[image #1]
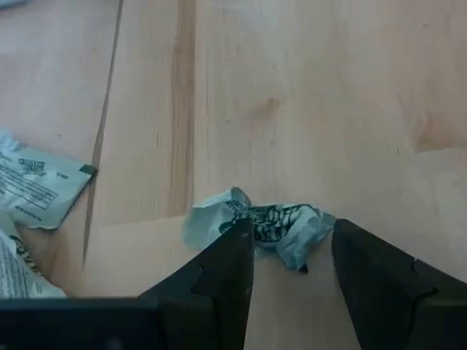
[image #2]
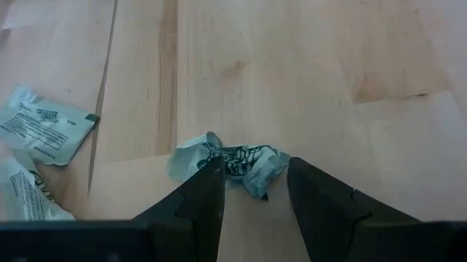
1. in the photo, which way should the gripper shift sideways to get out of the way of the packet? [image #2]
Right
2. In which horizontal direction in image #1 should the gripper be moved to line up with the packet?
Left
